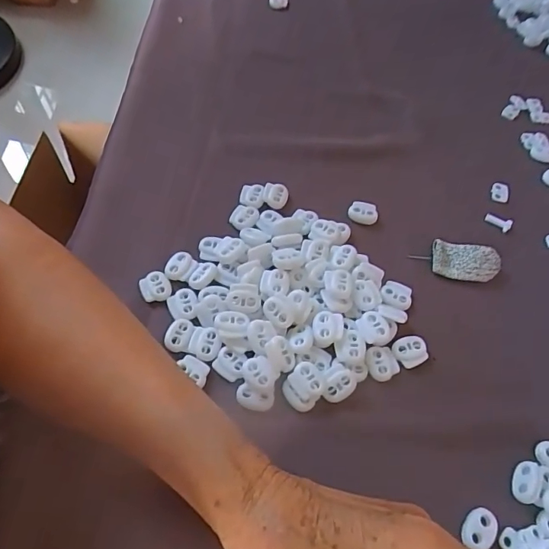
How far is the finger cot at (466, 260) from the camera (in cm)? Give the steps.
Edge pixels: (431, 257), (501, 267)
Real size ≈ 5.1 cm
Size in pixels = √((501 - 431)² + (267 - 257)²) = 71 px
Focal length ≈ 460 px
Depth = focal length · real size / size in pixels = 460 · 5.1 / 71 = 33.0 cm
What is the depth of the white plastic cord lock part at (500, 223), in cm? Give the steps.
Edge pixels: (484, 219), (511, 227)
Real size ≈ 2.2 cm
Size in pixels = √((511 - 484)² + (227 - 219)²) = 28 px
Depth = focal length · real size / size in pixels = 460 · 2.2 / 28 = 36.1 cm
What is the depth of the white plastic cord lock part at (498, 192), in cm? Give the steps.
Edge pixels: (499, 182), (499, 203)
Real size ≈ 1.7 cm
Size in pixels = 203 - 182 = 21 px
Depth = focal length · real size / size in pixels = 460 · 1.7 / 21 = 37.2 cm
